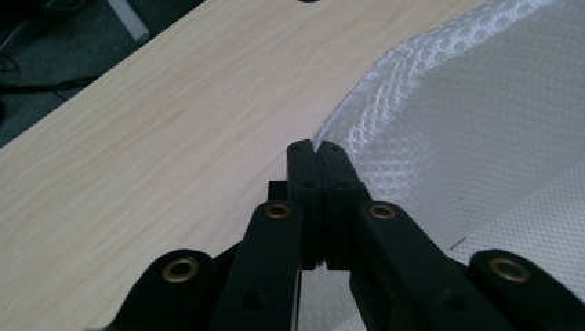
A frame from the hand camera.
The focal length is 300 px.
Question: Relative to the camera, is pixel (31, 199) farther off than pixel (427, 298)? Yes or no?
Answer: yes

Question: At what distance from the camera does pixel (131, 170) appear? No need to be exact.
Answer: 30 cm

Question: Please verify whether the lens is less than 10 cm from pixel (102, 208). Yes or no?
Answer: no

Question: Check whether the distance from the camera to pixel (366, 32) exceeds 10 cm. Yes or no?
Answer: yes

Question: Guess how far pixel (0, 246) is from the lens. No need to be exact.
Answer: 29 cm

